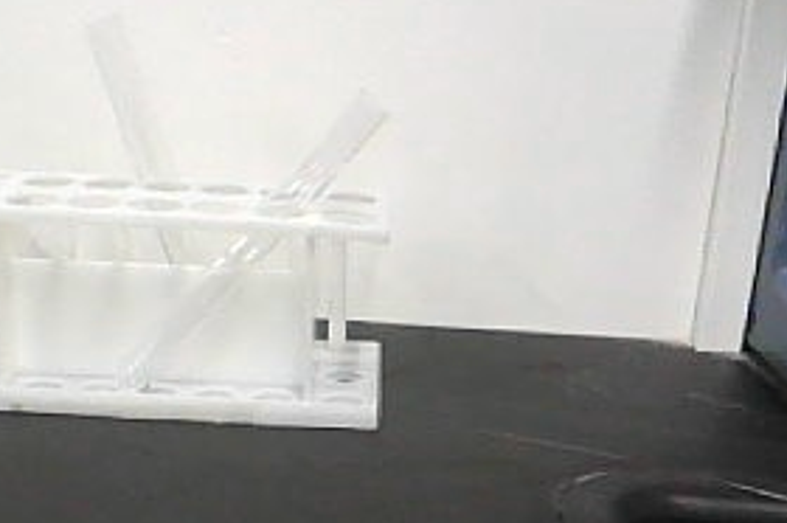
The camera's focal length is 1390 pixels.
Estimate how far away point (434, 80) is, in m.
0.73
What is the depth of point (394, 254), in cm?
77.1
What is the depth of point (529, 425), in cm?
65.2
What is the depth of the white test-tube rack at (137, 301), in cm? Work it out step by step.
Physical size ≈ 10.7 cm
Edges: (132, 418), (144, 185)
Apparent size = sqrt((144 - 132)^2 + (418 - 185)^2) = 233 px
Depth = focal length * physical size / apparent size = 1390 * 10.7 / 233 = 63.8 cm
